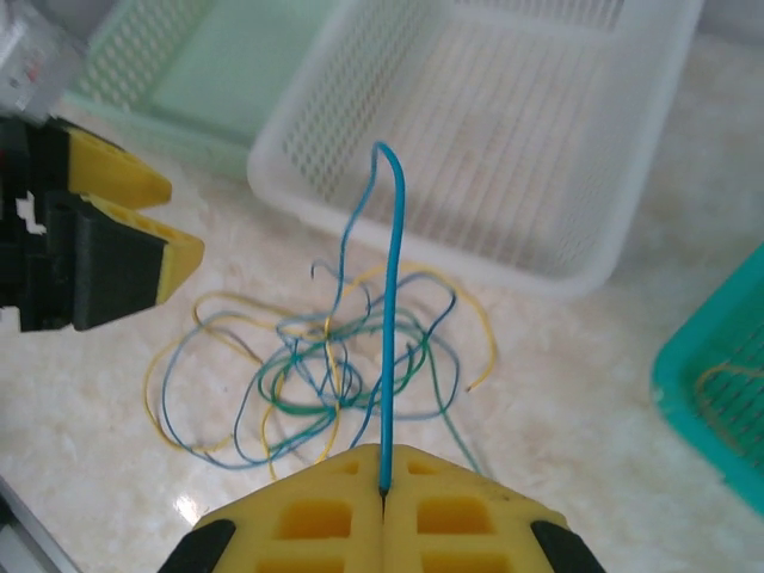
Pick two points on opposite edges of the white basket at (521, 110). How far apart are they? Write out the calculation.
Physical span ≈ 26.1 cm
Opposite edges: (312, 52), (651, 159)
Span in the image = √((651 - 312)² + (159 - 52)²) = 355 px
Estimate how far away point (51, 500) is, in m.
0.39
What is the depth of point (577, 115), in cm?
43.0
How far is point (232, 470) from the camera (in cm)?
37.6
